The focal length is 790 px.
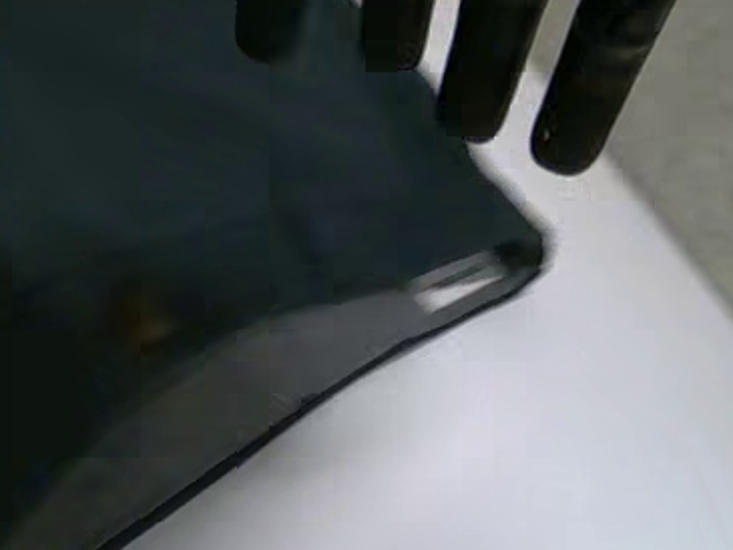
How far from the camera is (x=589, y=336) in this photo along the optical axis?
50.7 cm

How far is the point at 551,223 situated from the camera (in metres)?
0.570

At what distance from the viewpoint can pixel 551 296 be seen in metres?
0.512

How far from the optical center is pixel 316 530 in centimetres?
25.4

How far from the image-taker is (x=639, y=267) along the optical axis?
1.973 ft

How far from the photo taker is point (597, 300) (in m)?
0.546

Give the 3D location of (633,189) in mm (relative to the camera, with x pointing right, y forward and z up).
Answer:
(215, 677, 69)

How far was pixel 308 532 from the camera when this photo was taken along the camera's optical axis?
0.252 metres

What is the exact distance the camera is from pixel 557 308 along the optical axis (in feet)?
1.664

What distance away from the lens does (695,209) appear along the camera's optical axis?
654 mm
